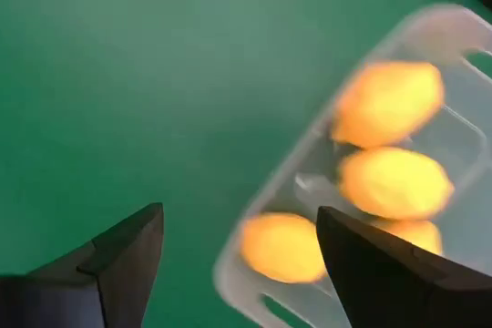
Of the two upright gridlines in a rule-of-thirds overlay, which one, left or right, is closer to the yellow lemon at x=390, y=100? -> Right.
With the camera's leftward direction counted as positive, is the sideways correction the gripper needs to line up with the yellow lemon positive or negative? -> Negative.
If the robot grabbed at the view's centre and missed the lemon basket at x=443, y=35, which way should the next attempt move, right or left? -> Right.
